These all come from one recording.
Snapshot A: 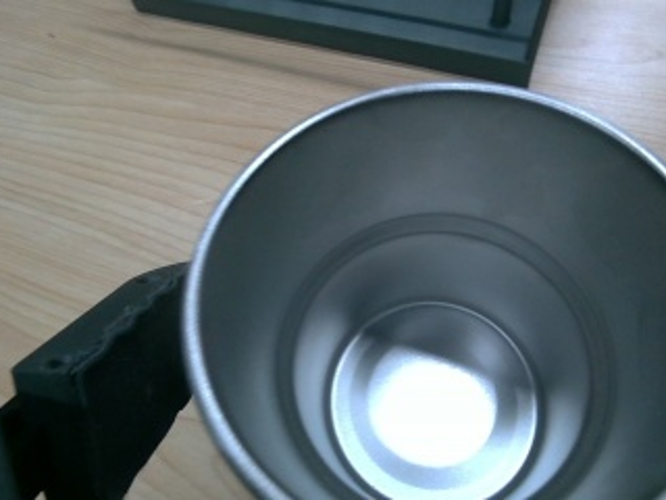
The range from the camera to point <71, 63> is 26.2 cm.
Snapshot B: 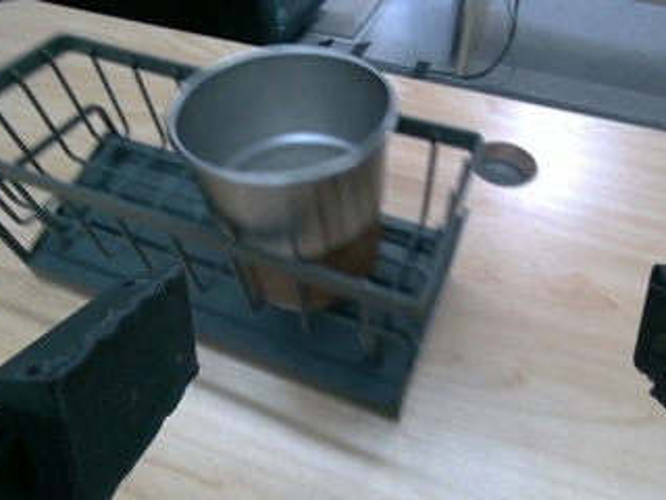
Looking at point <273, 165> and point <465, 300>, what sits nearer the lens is point <273, 165>.
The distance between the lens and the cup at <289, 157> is 19.9 cm.
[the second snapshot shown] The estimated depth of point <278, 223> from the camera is 15.5 cm.
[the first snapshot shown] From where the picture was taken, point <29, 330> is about 17.6 cm away.
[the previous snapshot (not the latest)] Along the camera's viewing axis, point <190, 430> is 14.6 cm out.
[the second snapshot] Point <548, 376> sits 22.5 cm from the camera.
